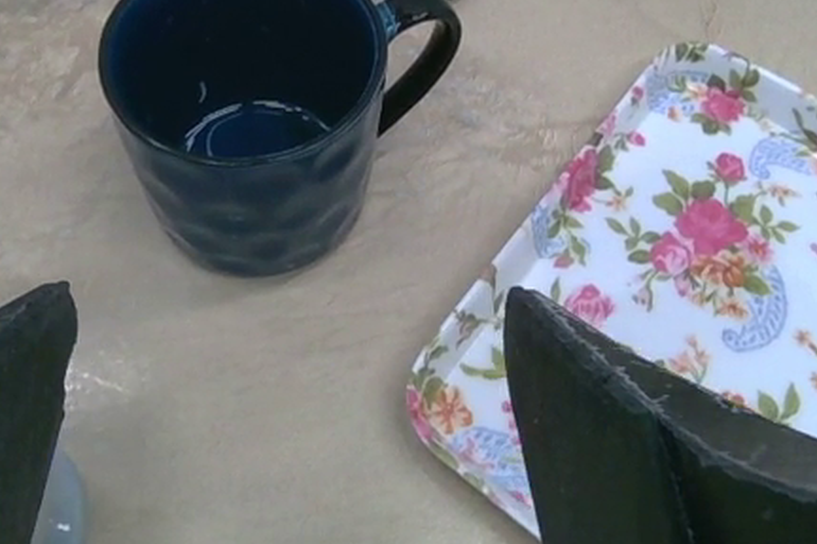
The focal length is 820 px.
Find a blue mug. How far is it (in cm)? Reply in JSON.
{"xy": [256, 104], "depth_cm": 32.2}
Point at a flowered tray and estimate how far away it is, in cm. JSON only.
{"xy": [795, 261], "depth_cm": 29.9}
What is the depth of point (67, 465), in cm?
25.5
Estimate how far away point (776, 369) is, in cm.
27.7
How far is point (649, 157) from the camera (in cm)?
32.4
